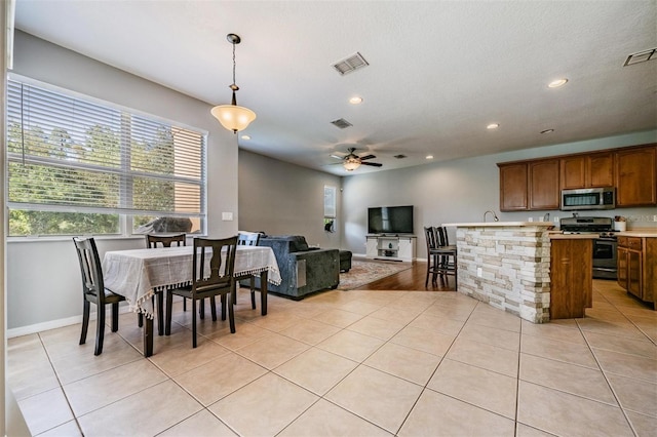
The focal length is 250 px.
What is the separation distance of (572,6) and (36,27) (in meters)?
4.81

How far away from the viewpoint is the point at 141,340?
234 centimetres

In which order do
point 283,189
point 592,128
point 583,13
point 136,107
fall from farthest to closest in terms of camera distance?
point 283,189 > point 592,128 > point 136,107 > point 583,13

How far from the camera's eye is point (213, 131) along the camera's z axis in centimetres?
396

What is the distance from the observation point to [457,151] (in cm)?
620

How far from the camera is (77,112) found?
281 cm

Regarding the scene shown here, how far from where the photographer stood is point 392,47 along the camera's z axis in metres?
2.61

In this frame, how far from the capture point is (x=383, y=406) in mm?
1463

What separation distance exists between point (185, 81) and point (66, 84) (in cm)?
116

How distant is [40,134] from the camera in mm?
2580

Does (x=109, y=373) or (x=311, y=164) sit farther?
(x=311, y=164)

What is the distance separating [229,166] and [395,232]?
548 centimetres

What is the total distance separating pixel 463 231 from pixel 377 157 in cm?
338

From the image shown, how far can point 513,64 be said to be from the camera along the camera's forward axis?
2.86m

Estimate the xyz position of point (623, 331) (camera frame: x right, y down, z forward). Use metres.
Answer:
(2.85, 1.09, 2.45)

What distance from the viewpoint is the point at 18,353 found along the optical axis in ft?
6.80

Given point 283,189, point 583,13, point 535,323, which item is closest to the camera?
point 583,13

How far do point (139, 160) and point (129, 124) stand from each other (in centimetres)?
44

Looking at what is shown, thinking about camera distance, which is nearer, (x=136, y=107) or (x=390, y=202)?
(x=136, y=107)

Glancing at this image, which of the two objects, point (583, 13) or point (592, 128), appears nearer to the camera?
point (583, 13)

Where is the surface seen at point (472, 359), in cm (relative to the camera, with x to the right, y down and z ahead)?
(111, 109, 196)

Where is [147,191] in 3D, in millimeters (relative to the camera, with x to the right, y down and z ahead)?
(-2383, -358, 3344)

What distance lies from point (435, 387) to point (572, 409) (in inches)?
28.0
